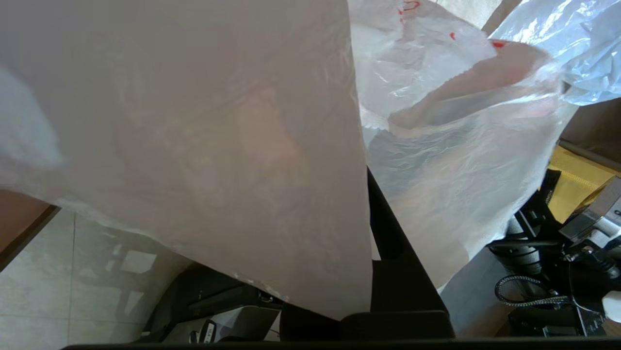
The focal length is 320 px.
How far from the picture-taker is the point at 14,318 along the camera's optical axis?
78.9 cm

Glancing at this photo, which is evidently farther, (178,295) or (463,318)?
(463,318)

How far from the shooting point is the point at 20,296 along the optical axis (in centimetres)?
76.4

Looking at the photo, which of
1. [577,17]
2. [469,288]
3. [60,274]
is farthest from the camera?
[469,288]

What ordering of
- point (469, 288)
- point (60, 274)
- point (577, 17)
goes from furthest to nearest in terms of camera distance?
1. point (469, 288)
2. point (60, 274)
3. point (577, 17)

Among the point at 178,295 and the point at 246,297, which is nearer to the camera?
the point at 246,297

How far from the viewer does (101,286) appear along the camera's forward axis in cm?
79.3

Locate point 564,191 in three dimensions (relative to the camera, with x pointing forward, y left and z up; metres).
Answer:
(0.756, -0.612, -0.029)

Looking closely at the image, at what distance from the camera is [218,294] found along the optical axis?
2.034ft

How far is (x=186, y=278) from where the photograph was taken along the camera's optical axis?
2.421 ft

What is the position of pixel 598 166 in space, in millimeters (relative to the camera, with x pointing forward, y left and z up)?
(706, -649, 30)

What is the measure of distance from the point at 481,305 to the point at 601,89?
769 millimetres

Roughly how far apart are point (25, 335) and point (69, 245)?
32.0 cm

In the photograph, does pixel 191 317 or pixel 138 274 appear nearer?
pixel 191 317

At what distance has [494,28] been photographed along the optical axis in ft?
2.090

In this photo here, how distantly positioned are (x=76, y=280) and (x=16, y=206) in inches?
15.71

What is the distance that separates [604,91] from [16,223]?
107.0 centimetres

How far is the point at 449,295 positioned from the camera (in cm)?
104.5

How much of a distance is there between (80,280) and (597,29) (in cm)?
121.9

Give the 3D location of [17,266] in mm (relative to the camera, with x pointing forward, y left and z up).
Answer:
(728, 676, -201)

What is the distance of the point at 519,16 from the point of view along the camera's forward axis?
0.606 meters

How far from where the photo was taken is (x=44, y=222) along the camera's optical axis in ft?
1.739

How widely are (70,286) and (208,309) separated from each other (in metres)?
0.442
